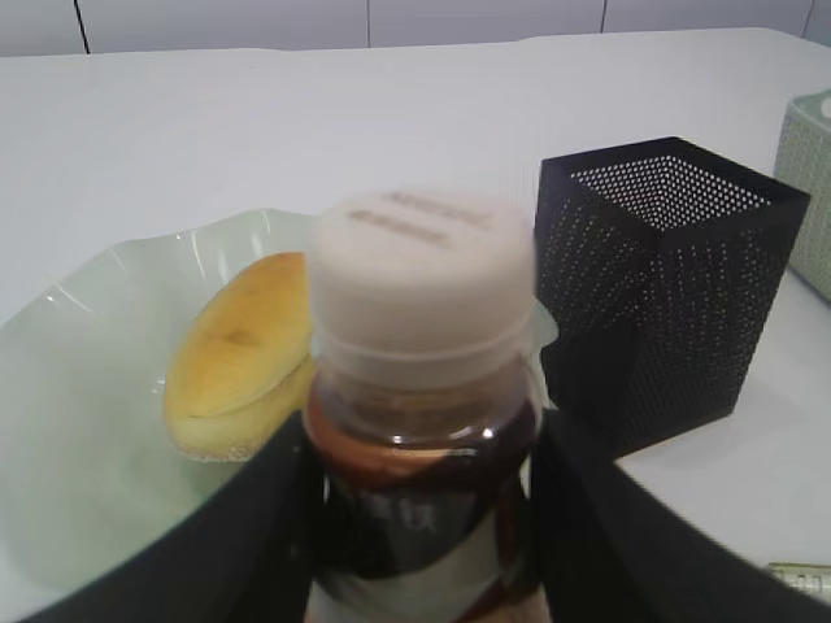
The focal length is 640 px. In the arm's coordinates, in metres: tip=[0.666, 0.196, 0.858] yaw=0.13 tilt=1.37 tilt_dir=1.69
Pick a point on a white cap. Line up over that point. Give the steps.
White cap: pixel (422, 275)
Where the gripper would land: (427, 458)
Gap right in the image ≈ -0.004 m
Gap up in the image ≈ -0.013 m, after correcting for the viewing angle (in raw pixels, the point is above the landing spot)
Image right, in the arm's axes = (cos(yaw), sin(yaw)) = (cos(0.13), sin(0.13)) = (0.992, 0.130)
Image up, in the arm's axes = (-sin(yaw), cos(yaw)) = (-0.130, 0.992)
Move = gap right × image right + gap up × image up = -0.004 × (0.992, 0.130) + (-0.013) × (-0.130, 0.992) = (-0.002, -0.013) m
Target = tip + move = (0.666, 0.196) + (-0.002, -0.013) = (0.664, 0.183) m
Distance to move = √((-0.002)² + (-0.013)²) = 0.013 m
Lined up before the move (within 0.02 m)? 0.013 < 0.02, so yes
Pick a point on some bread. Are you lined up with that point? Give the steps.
Bread: pixel (240, 370)
Where the gripper would land: (427, 458)
Gap right in the image ≈ -0.061 m
Gap up in the image ≈ 0.086 m
Image right, in the arm's axes = (cos(yaw), sin(yaw)) = (cos(0.13), sin(0.13)) = (0.992, 0.130)
Image up, in the arm's axes = (-sin(yaw), cos(yaw)) = (-0.130, 0.992)
Move = gap right × image right + gap up × image up = -0.061 × (0.992, 0.130) + 0.086 × (-0.130, 0.992) = (-0.072, 0.077) m
Target = tip + move = (0.666, 0.196) + (-0.072, 0.077) = (0.594, 0.273) m
Distance to move = √((-0.072)² + 0.077²) = 0.105 m
Lined up (within 0.02 m)? 0.105 ≥ 0.02, so no
